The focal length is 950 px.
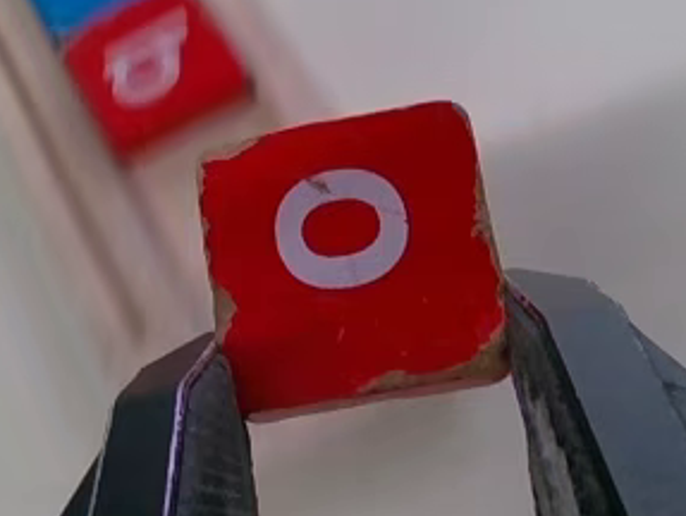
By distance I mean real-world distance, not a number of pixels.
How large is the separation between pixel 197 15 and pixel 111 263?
0.186 feet

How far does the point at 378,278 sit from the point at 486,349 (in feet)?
0.044

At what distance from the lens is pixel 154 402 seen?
0.084m

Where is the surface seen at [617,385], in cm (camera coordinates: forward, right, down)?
(7.3, 2.1, 1.0)

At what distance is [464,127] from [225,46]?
0.315ft

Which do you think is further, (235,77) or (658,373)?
(235,77)

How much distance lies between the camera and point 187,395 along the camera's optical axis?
0.280 ft

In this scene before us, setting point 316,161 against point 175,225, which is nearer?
point 316,161

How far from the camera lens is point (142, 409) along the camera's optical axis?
0.271ft

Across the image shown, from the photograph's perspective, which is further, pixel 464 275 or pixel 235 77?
pixel 235 77

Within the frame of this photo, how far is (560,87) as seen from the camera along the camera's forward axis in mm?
195

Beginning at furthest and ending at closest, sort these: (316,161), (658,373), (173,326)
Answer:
1. (173,326)
2. (316,161)
3. (658,373)

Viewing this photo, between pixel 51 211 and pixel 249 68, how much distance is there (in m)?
0.050

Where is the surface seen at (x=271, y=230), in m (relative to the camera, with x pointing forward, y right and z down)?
(0.103, -0.008, -0.003)

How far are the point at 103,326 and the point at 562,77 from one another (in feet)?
0.343

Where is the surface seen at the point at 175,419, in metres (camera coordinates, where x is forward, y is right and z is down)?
(0.081, -0.014, 0.014)

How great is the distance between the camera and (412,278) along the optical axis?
0.101 metres

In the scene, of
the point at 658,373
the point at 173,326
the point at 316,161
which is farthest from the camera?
the point at 173,326

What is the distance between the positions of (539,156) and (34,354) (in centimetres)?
10.2

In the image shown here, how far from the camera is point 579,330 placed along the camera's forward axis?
8.4 cm

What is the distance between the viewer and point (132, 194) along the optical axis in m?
0.175

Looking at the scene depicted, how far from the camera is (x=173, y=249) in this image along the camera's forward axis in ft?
0.559

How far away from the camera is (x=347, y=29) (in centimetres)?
19.8
